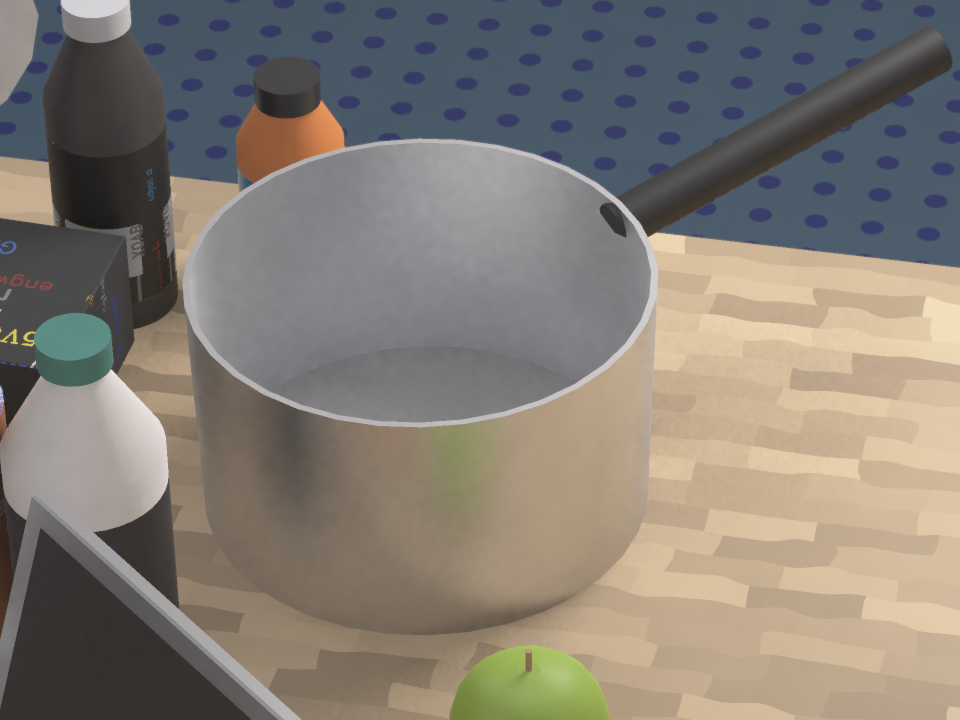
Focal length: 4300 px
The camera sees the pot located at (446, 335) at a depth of 6.4 ft.
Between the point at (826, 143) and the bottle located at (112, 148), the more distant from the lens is the point at (826, 143).
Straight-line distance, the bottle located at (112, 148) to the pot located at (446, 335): 0.6 ft.
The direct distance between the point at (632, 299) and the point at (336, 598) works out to 0.6 ft.
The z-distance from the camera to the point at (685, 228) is 10.0 ft.
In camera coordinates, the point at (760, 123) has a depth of 6.1 ft.
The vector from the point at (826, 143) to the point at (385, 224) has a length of 4.1 ft.
